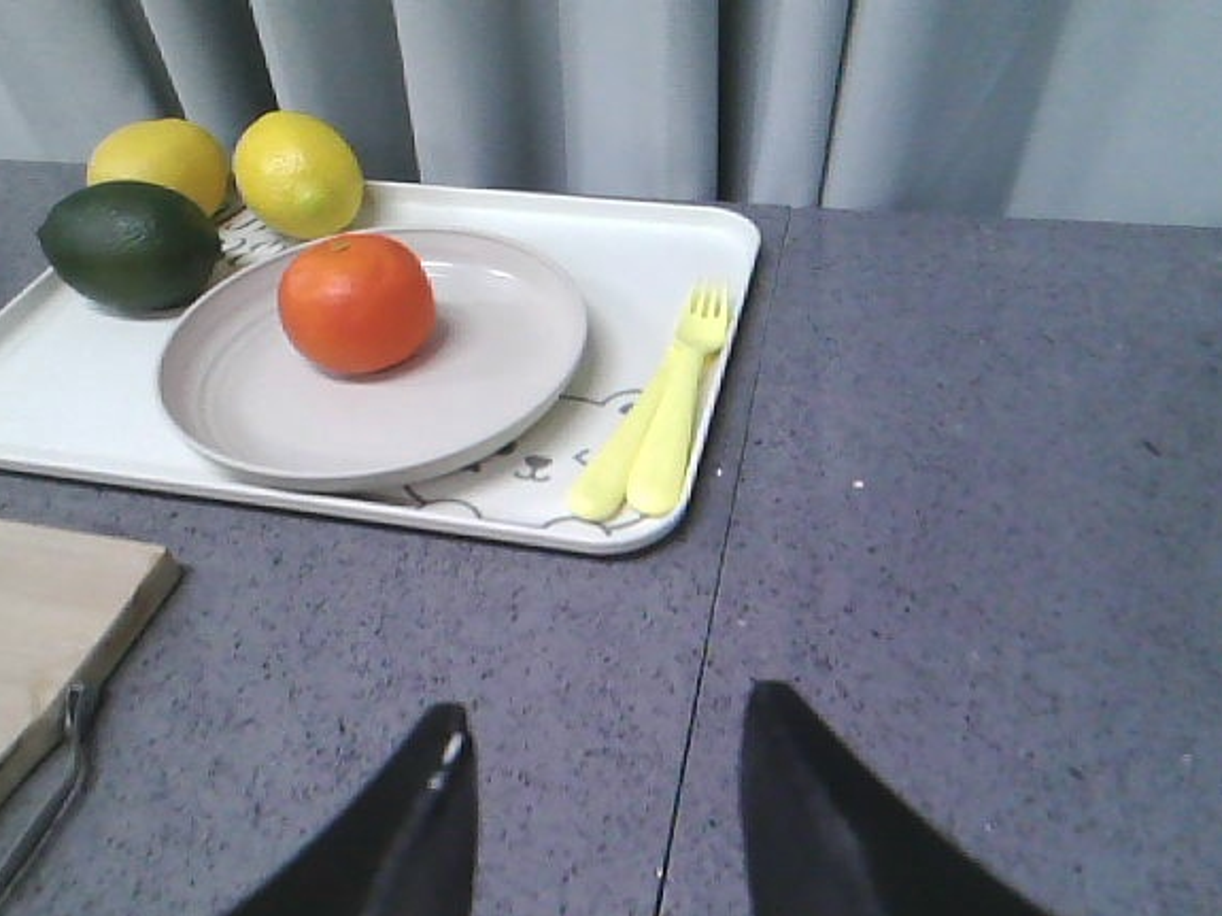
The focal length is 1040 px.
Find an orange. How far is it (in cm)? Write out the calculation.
Pixel: (358, 302)
Edges: (286, 327), (427, 280)
Size in pixels = √((427 − 286)² + (327 − 280)²) = 149 px
Real size ≈ 6.7 cm
Distance = focal length × real size ÷ size in pixels = 1040 × 6.7 ÷ 149 = 46.8 cm
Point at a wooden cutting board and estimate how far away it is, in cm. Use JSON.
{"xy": [37, 611], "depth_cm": 38.7}
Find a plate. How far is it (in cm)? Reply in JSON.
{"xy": [249, 402], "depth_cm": 49.2}
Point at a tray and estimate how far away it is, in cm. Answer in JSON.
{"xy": [49, 392], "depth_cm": 51.0}
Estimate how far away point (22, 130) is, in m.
0.698
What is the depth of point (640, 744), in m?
0.347
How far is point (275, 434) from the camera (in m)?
0.473
